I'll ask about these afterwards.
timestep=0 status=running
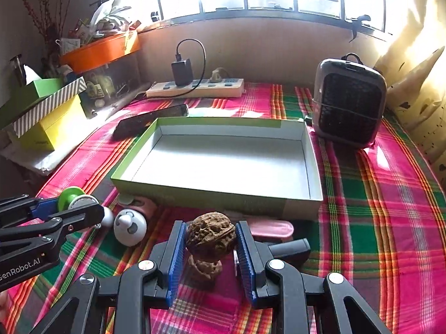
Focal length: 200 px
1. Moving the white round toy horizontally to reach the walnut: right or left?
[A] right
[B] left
[A]
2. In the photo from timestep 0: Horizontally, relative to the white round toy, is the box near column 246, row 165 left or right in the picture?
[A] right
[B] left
[A]
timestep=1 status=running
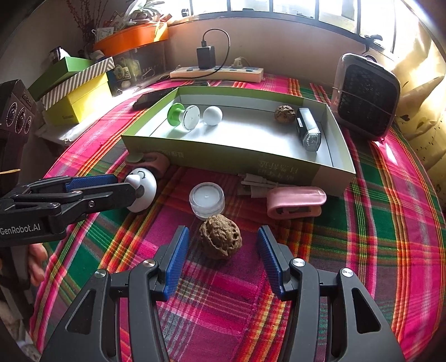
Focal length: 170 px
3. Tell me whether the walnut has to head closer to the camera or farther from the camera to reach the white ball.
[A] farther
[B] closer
[A]
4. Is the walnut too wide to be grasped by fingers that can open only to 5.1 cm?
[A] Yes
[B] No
[B]
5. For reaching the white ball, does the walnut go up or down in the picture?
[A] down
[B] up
[B]
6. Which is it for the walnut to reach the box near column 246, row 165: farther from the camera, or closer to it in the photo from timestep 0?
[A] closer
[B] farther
[B]
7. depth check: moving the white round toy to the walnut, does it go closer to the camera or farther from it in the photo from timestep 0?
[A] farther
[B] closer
[B]
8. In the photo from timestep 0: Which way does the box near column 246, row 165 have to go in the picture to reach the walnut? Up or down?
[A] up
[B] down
[B]
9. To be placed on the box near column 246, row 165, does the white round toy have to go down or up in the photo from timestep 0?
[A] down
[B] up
[B]
